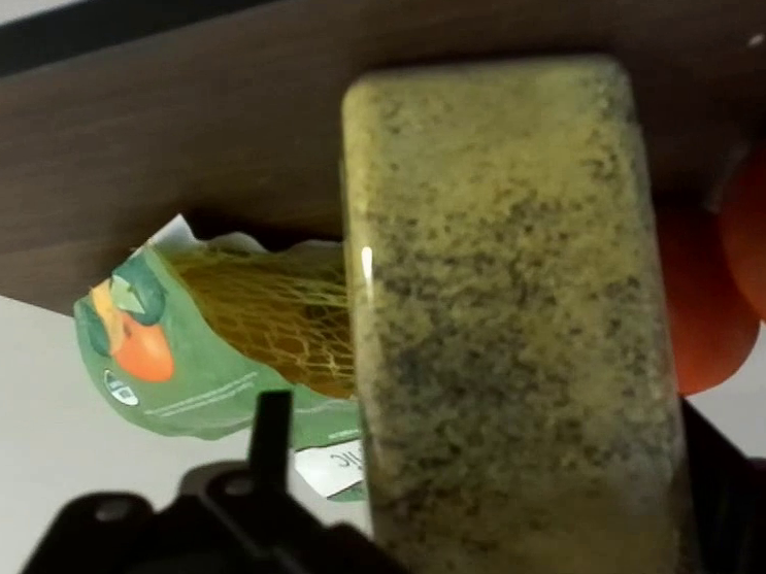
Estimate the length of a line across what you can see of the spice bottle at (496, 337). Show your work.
True size ~ 5.8 cm
Endpoints: (354, 352), (667, 320)
Size in the image = sqrt((667 - 354)**2 + (352 - 320)**2) = 315 px
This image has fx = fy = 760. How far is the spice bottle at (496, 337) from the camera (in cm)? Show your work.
Distance from the camera = focal length * true size / size in the image = 760 * 5.8 / 315 = 14.0 cm
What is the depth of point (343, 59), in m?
0.147
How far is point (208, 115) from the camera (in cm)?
16.6
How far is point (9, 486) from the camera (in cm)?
62.6
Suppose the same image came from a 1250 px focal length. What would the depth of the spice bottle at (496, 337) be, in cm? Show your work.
Distance from the camera = focal length * true size / size in the image = 1250 * 5.8 / 315 = 23.0 cm
